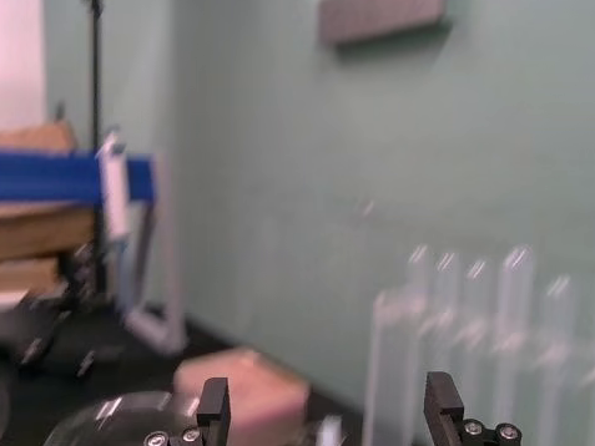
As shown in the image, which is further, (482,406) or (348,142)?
(348,142)

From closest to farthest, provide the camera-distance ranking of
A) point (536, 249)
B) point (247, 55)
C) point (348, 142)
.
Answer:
point (536, 249) < point (348, 142) < point (247, 55)

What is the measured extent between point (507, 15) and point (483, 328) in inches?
21.28

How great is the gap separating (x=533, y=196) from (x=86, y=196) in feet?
1.91

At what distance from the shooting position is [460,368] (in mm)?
656

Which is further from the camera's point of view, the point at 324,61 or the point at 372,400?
the point at 324,61

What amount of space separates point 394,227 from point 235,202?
48.1cm

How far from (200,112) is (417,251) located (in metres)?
0.75

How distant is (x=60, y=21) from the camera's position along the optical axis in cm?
218.1

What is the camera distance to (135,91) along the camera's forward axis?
5.231ft

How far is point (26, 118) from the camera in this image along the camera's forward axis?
2.42 meters

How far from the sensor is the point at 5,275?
162.7cm

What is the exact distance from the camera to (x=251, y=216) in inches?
44.76

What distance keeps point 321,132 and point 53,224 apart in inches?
48.45

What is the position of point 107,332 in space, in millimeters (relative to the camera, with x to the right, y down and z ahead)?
(-285, 164, 738)

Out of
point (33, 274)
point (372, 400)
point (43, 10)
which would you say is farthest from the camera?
point (43, 10)

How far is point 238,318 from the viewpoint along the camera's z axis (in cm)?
119.9

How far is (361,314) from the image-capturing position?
0.89m

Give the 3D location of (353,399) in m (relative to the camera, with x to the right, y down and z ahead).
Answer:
(0.105, 0.330, 0.917)

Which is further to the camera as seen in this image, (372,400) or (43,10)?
(43,10)

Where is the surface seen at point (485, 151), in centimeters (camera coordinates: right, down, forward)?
(26.7, -10.2, 69.5)

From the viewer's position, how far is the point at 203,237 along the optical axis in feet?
4.28

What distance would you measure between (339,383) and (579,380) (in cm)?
74.7
